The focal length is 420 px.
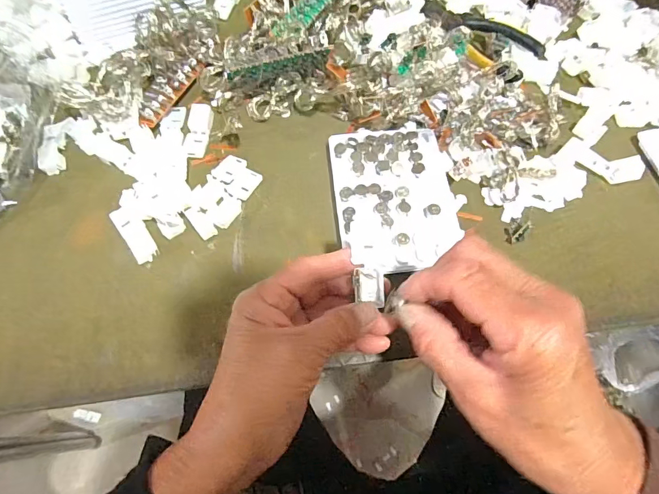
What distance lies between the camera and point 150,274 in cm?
32.7

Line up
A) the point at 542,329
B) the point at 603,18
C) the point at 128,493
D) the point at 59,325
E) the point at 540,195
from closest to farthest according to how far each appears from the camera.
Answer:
the point at 542,329 < the point at 128,493 < the point at 59,325 < the point at 540,195 < the point at 603,18

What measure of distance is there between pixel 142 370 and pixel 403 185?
0.804ft

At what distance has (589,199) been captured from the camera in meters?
0.36

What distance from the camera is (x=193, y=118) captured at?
0.38m

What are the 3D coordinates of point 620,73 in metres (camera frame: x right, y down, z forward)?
(0.284, -0.170, 0.400)

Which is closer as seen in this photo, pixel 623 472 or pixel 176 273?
pixel 623 472

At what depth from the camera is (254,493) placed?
1.253 feet

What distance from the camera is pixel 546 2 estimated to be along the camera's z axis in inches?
17.08

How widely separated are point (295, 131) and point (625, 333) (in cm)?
77.4

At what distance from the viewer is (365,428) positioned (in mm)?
942

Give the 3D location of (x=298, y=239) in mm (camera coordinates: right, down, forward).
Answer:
(-25, -7, 340)

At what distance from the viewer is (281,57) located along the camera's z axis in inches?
14.30

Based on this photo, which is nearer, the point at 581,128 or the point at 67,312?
the point at 67,312

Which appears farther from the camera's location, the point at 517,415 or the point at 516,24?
the point at 516,24

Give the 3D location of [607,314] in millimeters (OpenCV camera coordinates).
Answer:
(215, 52, 326)

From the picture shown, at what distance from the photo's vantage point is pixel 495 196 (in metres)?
0.35

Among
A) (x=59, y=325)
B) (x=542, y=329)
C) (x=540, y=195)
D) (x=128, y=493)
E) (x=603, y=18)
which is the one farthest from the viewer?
(x=603, y=18)

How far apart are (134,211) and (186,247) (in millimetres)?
53

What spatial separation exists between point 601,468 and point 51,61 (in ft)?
1.69

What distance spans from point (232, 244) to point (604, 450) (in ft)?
0.87

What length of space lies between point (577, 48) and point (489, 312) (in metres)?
0.37

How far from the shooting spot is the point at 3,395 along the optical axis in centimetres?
29.7
